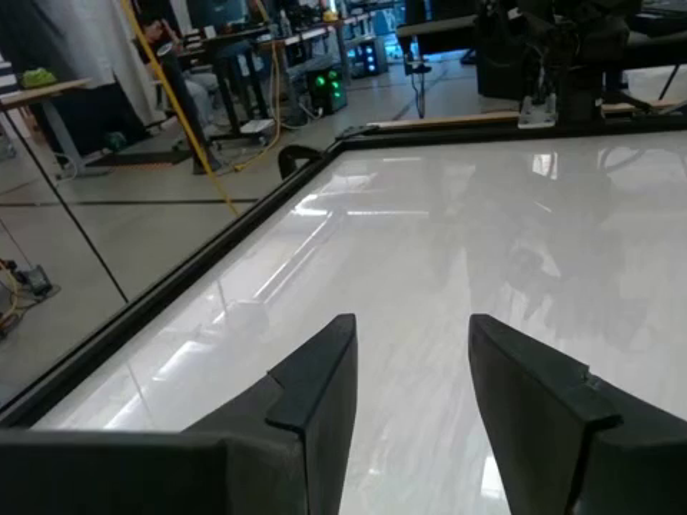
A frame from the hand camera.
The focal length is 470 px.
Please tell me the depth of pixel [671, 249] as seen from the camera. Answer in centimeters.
37.3
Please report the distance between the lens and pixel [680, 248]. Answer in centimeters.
37.2
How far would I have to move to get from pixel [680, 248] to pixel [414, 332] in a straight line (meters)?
0.243
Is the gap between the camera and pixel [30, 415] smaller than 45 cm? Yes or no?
yes
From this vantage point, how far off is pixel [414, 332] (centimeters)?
34.8
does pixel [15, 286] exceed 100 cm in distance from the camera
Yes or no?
yes
